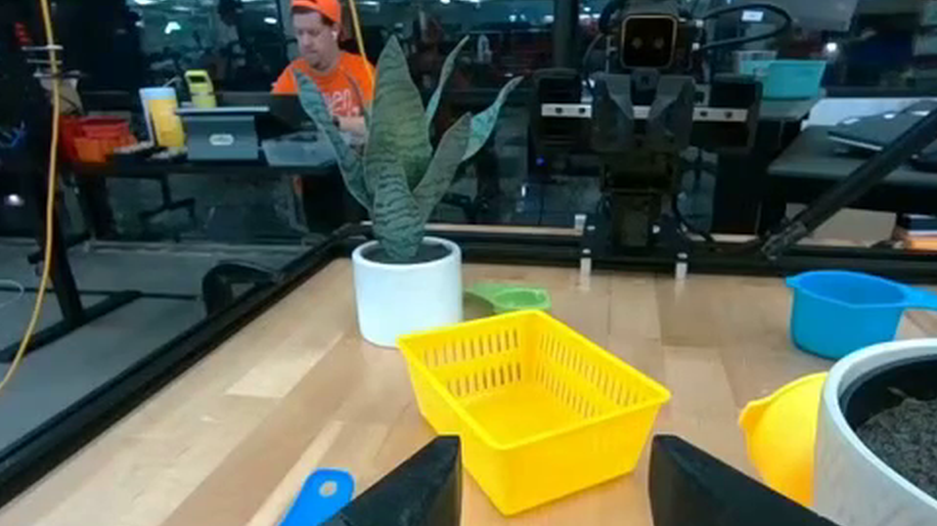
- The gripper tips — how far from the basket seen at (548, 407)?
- About 34.2 cm.
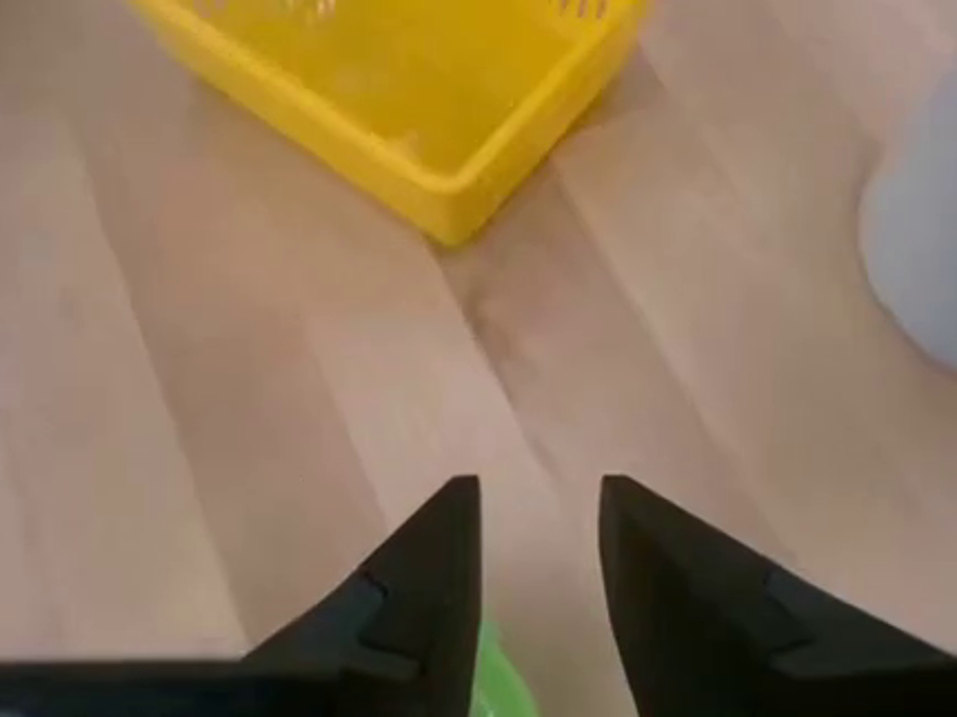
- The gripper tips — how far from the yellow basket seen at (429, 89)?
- About 18.7 cm.
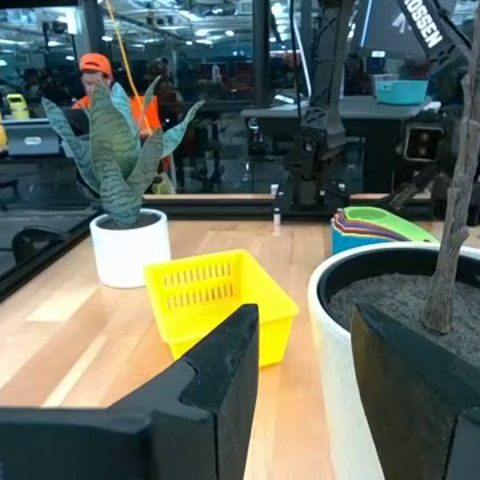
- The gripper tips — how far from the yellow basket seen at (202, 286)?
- About 37.4 cm.
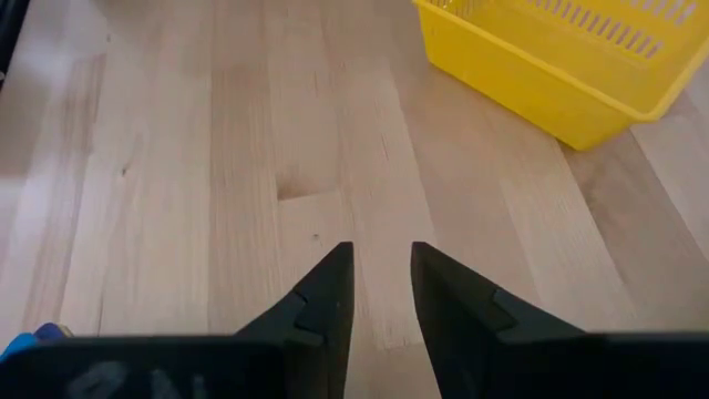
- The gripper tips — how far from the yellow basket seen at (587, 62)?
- About 24.5 cm.
